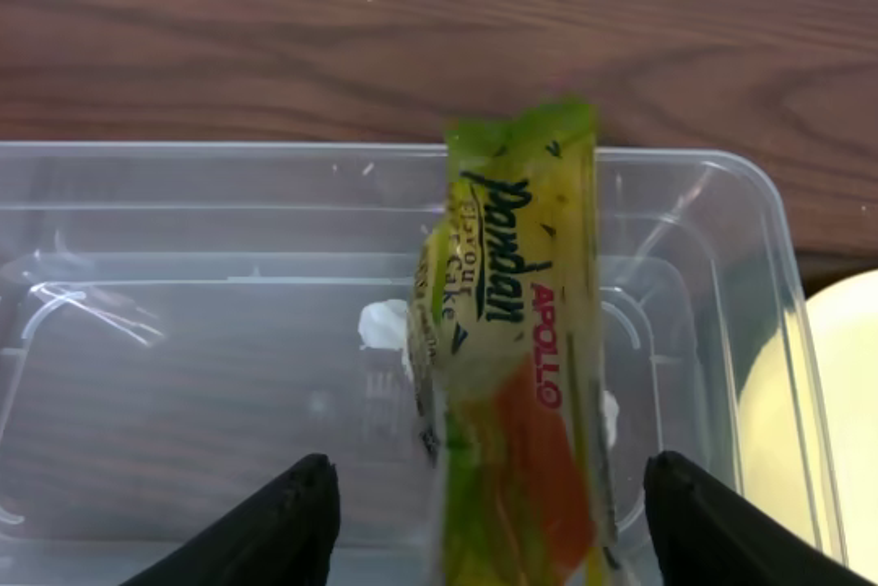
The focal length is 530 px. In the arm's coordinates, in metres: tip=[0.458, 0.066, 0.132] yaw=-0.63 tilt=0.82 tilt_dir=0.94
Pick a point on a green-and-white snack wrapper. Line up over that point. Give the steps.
Green-and-white snack wrapper: pixel (509, 326)
Where the gripper would land: (484, 484)
Offset right in the picture ≈ 0.005 m
Offset up in the picture ≈ 0.036 m
Picture right, in the arm's axes = (cos(yaw), sin(yaw)) = (cos(-0.63), sin(-0.63)) = (0.808, -0.589)
Picture up, in the arm's axes = (-sin(yaw), cos(yaw)) = (0.589, 0.808)
Move = offset right × picture right + offset up × picture up = 0.005 × (0.808, -0.589) + 0.036 × (0.589, 0.808) = (0.025, 0.026) m
Target = tip + move = (0.458, 0.066) + (0.025, 0.026) = (0.483, 0.092) m
Distance to move = √(0.025² + 0.026²) = 0.036 m
Lined up before moving (within 0.02 m)? 0.036 ≥ 0.02, so no
